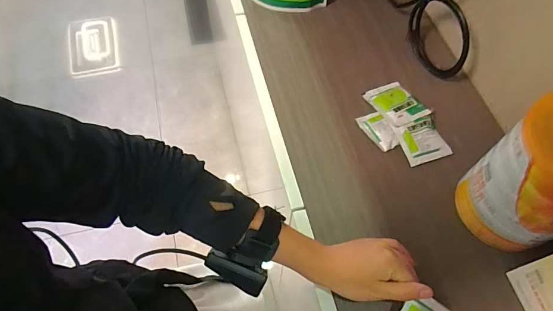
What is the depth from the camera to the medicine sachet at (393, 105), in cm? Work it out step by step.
Opposite edges: (363, 96), (431, 113)
True span across the view: about 10.9 cm
Span in pixels = sqrt((431 - 363)^2 + (113 - 96)^2) = 70 px
Focal length: about 360 px
Depth = focal length * true span / span in pixels = 360 * 10.9 / 70 = 56.1 cm
